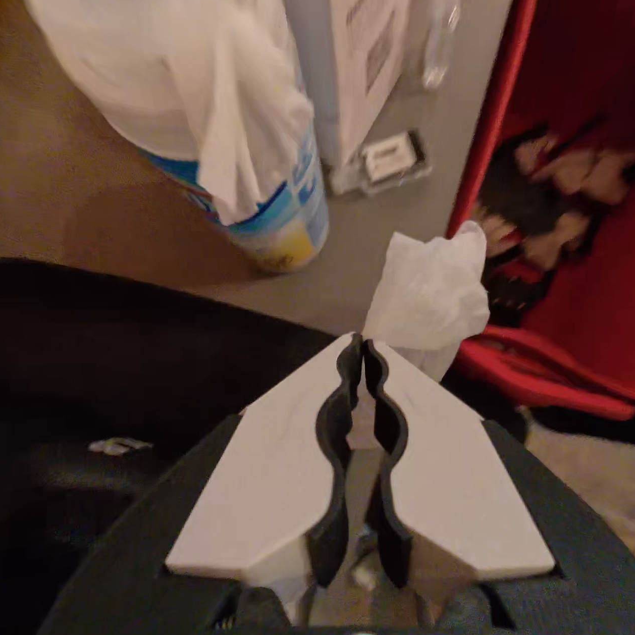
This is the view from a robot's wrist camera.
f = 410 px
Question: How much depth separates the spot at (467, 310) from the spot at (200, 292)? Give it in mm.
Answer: 224 mm

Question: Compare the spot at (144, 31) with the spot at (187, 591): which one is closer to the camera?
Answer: the spot at (187, 591)

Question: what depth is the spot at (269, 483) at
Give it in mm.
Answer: 77 mm

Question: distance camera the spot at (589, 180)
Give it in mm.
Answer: 589 mm

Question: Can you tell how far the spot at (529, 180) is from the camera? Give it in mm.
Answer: 616 mm

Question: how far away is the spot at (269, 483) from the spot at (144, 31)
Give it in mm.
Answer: 147 mm

